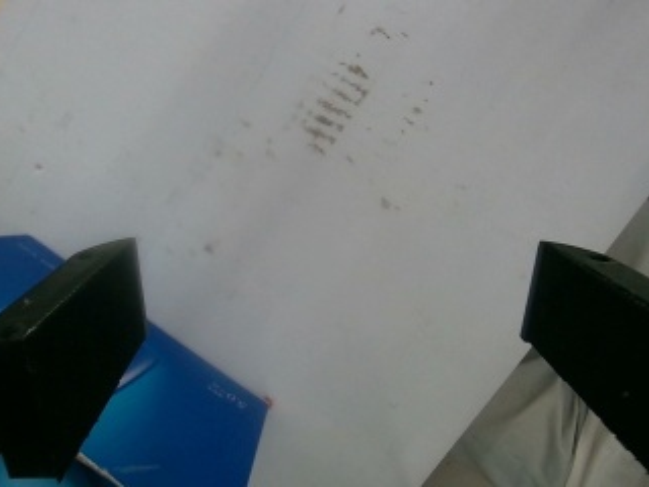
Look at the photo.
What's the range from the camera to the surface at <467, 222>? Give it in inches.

About 13.9 in

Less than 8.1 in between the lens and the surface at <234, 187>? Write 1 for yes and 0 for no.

0

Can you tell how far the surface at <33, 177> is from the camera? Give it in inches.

About 13.5 in

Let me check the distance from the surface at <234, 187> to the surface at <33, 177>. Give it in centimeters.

About 16.8 cm

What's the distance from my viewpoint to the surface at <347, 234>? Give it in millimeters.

About 351 mm

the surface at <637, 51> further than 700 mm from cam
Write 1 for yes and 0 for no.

0

